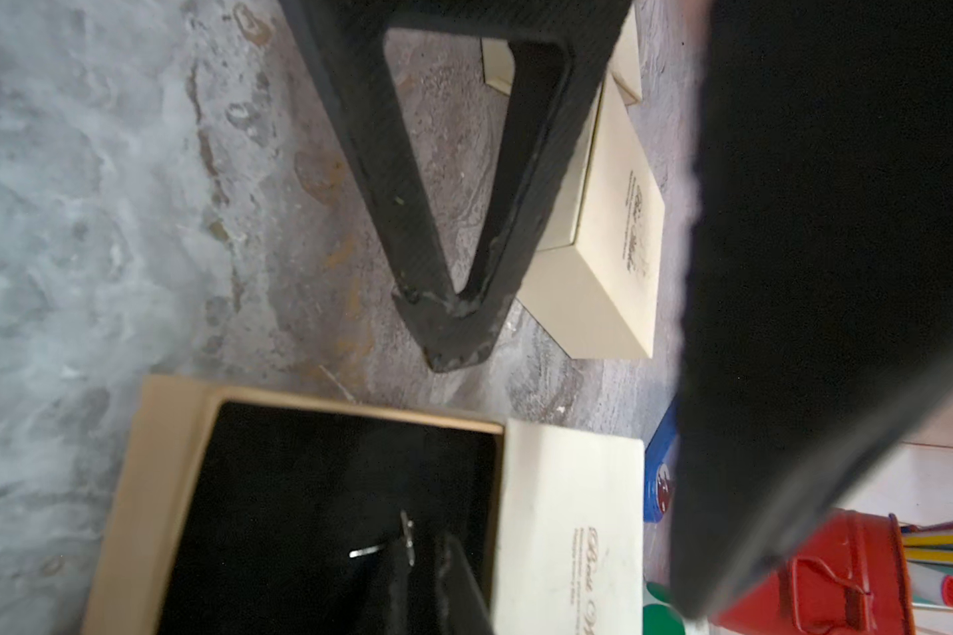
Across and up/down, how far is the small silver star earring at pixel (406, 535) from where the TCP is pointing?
Left by 0.005 m, then up by 0.008 m.
